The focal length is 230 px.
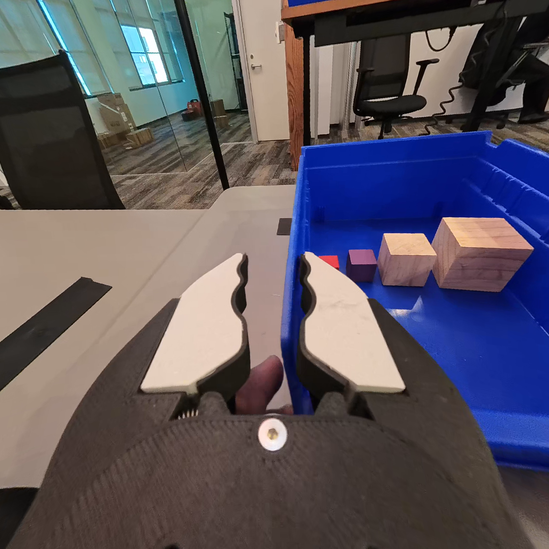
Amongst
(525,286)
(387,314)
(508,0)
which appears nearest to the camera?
(387,314)

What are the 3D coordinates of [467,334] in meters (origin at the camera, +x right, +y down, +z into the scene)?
(0.161, 0.050, 0.191)

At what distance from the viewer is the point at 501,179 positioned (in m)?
0.234

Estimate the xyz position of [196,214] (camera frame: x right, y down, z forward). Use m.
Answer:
(-0.173, -0.133, 0.510)

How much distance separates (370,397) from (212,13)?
228.70 inches

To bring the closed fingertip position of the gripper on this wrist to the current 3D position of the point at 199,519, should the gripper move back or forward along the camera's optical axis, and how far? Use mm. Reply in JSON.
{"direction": "back", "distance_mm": 104}

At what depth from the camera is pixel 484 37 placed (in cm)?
256.5

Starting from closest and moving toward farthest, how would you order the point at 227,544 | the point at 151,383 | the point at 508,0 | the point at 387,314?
the point at 227,544
the point at 151,383
the point at 387,314
the point at 508,0

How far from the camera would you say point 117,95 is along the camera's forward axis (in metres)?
4.602

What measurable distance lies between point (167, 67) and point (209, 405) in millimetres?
6736

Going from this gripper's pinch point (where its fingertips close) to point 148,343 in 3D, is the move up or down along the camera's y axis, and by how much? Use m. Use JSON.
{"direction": "down", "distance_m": 0.033}

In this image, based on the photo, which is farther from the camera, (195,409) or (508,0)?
(508,0)

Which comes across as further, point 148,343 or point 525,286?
point 525,286

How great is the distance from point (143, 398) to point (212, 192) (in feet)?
8.333

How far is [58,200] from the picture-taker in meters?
0.798

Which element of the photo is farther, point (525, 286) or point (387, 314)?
point (525, 286)

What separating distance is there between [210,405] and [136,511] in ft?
0.069

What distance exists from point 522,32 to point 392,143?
13.752 feet

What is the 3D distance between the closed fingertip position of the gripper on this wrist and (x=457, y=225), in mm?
192

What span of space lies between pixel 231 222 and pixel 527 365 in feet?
1.205

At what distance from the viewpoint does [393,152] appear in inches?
11.10

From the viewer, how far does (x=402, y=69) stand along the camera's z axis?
214.9 centimetres

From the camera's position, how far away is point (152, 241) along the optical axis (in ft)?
1.452

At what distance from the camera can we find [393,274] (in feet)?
0.741

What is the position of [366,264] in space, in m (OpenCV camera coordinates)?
(0.091, -0.010, 0.229)

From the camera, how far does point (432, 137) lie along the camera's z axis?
0.878 ft

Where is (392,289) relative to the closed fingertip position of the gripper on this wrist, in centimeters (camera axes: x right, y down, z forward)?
(12.0, 2.6, 9.2)
